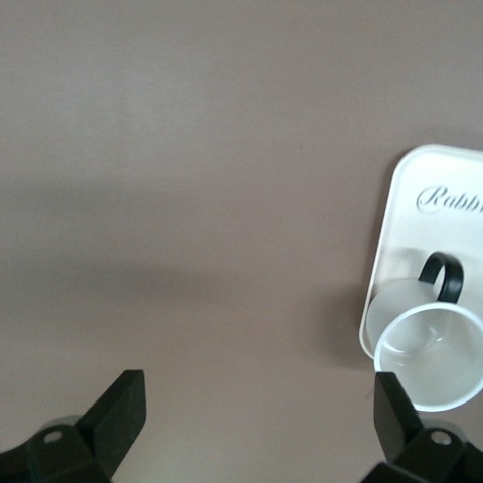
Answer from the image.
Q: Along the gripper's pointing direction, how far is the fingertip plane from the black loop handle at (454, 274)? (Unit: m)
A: 0.152 metres
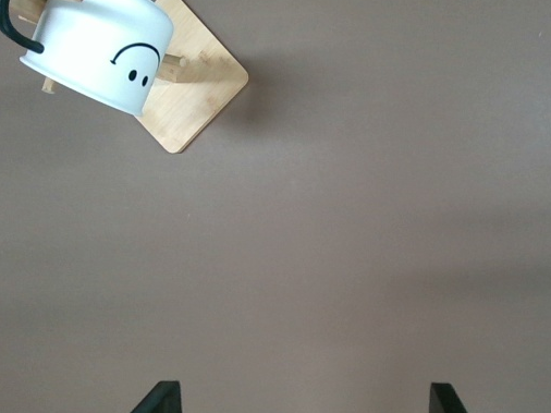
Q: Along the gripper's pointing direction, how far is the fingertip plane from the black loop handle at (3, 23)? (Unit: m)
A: 0.138 metres
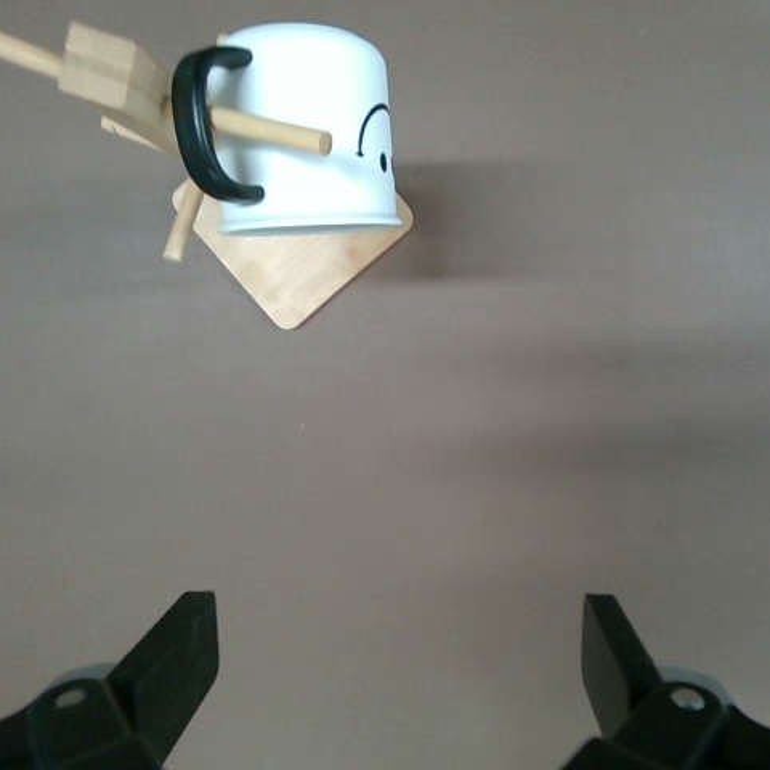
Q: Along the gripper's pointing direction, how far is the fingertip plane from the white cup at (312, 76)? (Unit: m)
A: 0.119 metres
